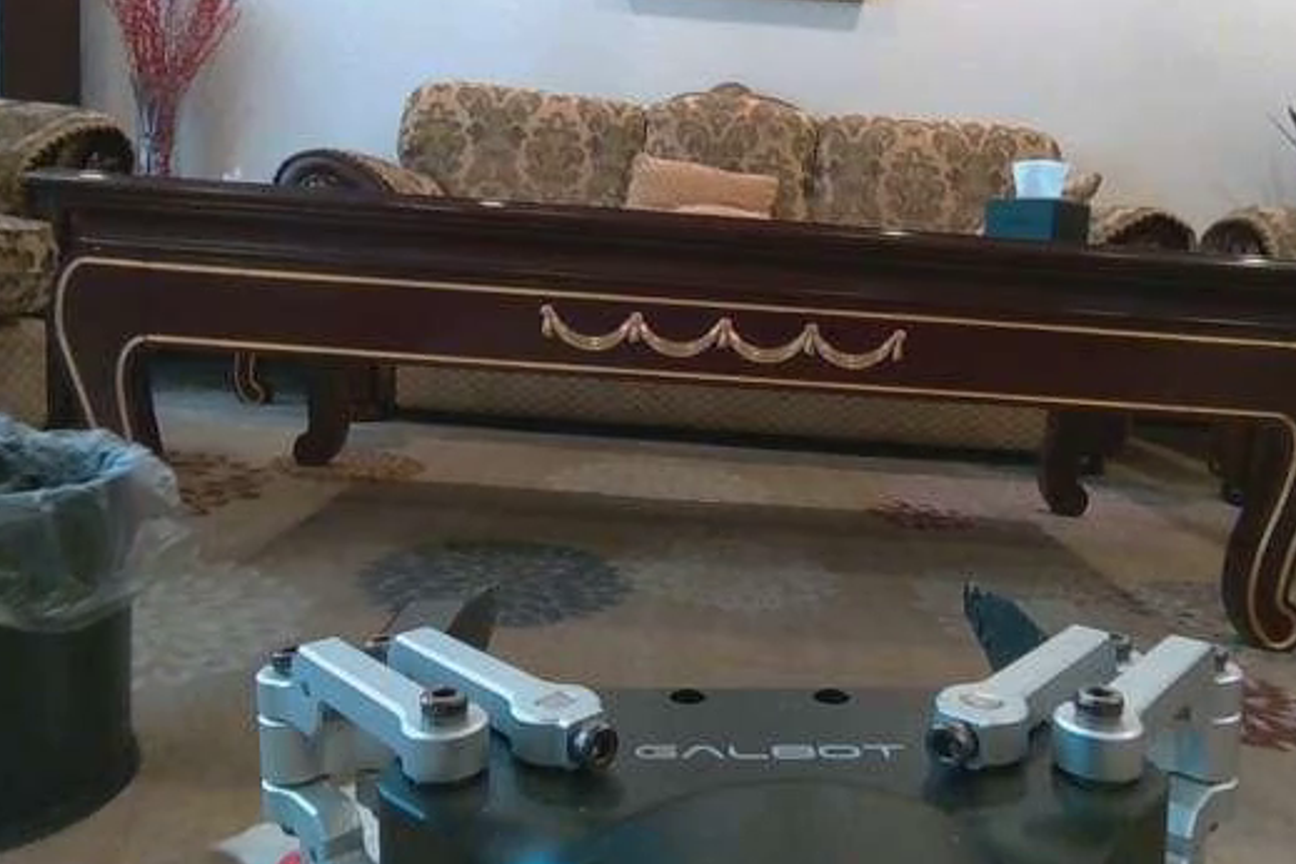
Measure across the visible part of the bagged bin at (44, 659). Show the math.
Actual span ≈ 32.3 cm
Endpoints: (44, 433), (44, 832)
Span in pixels = 832 - 433 = 399 px
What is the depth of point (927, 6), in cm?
324.8
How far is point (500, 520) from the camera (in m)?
1.658
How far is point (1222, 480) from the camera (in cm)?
245.1
